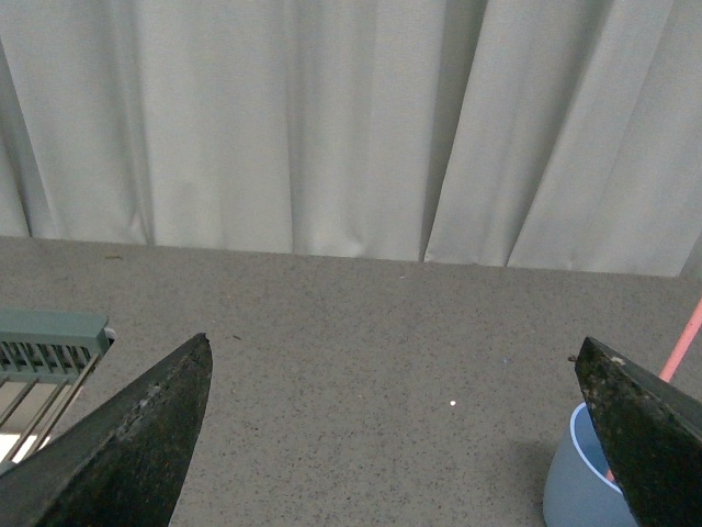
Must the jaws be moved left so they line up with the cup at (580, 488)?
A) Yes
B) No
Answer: B)
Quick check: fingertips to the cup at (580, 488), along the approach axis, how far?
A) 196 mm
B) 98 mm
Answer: B)
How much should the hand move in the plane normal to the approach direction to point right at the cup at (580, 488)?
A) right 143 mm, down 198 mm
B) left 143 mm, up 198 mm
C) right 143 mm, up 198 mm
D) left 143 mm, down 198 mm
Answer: A)
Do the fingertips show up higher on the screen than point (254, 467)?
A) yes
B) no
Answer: A)
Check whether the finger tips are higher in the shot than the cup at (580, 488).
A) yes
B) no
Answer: A)
